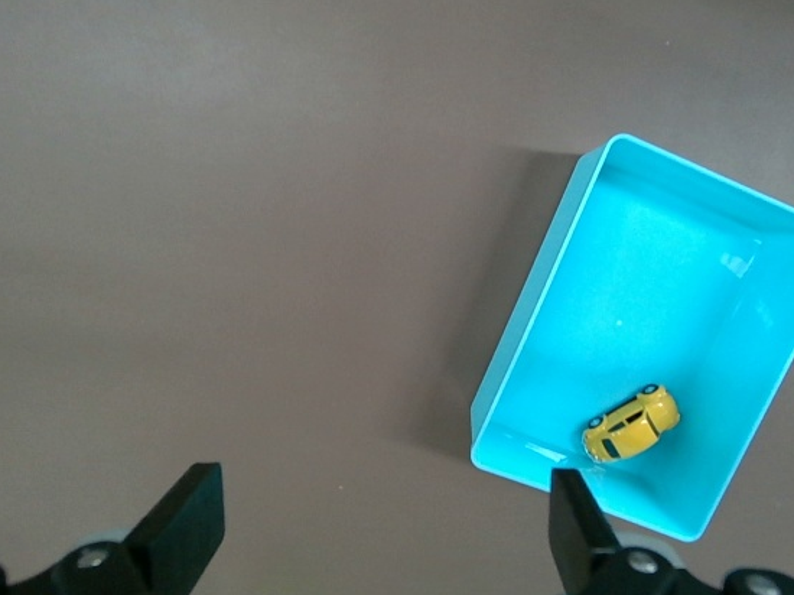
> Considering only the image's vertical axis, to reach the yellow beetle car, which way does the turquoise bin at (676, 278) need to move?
Down.
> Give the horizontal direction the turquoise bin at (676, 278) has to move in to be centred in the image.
Left.
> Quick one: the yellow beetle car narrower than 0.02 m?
No.
